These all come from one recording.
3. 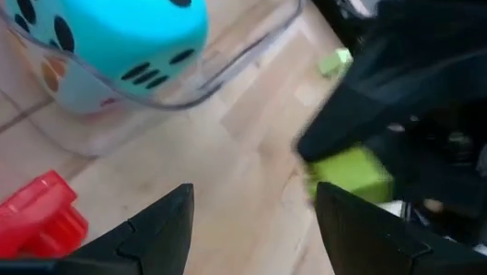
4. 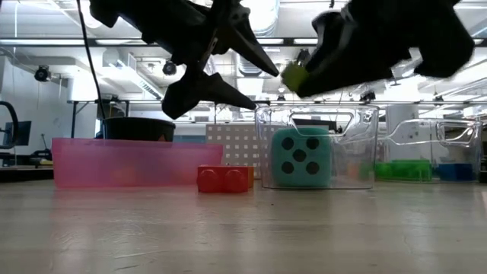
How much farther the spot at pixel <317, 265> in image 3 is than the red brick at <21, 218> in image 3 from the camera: 15 centimetres.
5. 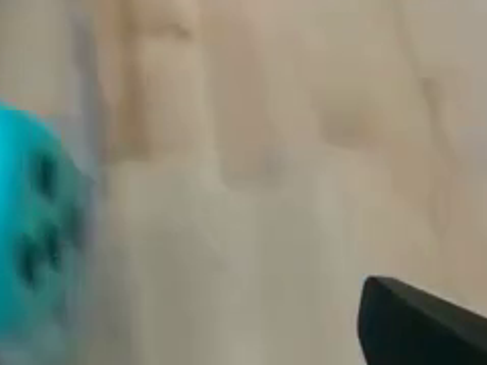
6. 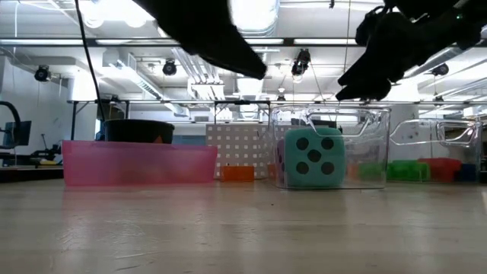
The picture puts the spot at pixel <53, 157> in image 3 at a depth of 17 centimetres.
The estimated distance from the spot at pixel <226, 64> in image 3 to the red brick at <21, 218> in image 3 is 21 centimetres.
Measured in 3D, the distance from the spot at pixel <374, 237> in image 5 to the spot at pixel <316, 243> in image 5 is 2 centimetres.
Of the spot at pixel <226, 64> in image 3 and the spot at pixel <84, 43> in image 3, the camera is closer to the spot at pixel <84, 43> in image 3.
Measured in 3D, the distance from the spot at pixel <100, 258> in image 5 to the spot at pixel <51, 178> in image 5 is 6 centimetres.
